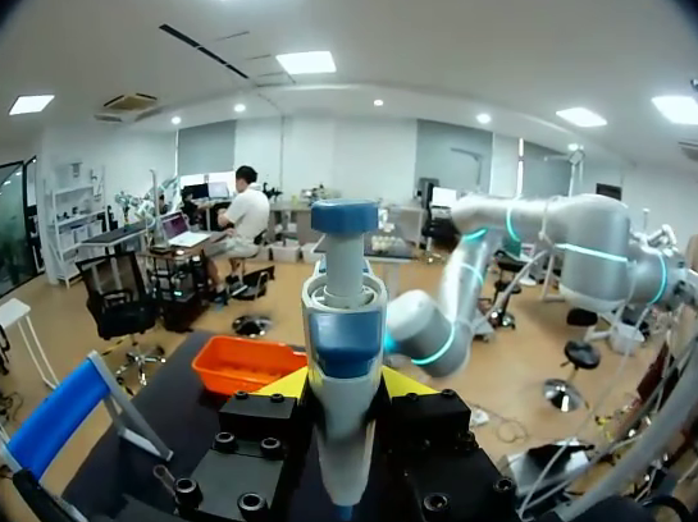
Input: How far from the camera would you say pixel 196,158 is?
a. 943 centimetres
b. 521 centimetres
c. 288 centimetres
d. 1707 centimetres
Output: b
Input: Could you estimate how far pixel 428,177 is from the camera?
a. 1493 centimetres
b. 507 centimetres
c. 870 centimetres
Output: b
Input: What's the distance to pixel 447,158 from the camera position?
a. 494 centimetres
b. 1059 centimetres
c. 108 centimetres
d. 230 centimetres
Output: a
Input: Estimate the true distance between pixel 442,182 and pixel 196,158.
a. 318 centimetres
b. 541 centimetres
Output: b
